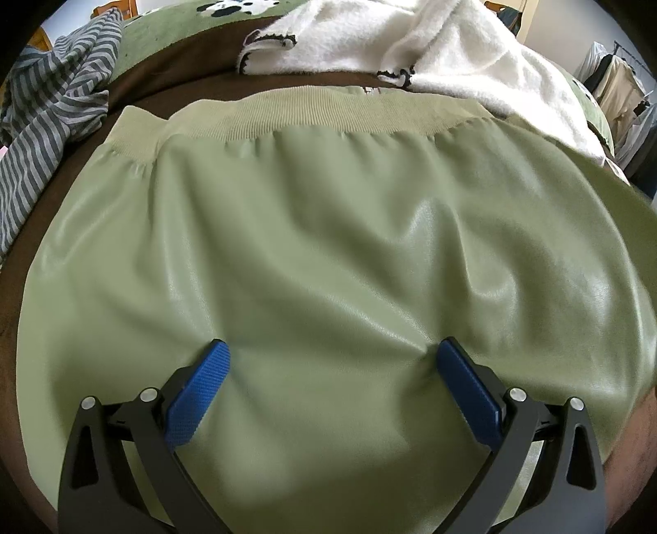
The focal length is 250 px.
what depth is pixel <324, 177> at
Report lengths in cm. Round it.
13 cm
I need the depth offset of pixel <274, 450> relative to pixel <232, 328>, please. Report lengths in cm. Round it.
-2 cm
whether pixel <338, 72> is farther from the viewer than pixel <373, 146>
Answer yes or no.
yes
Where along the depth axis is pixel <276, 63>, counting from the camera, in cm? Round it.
23 cm
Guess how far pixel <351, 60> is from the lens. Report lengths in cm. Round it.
24 cm
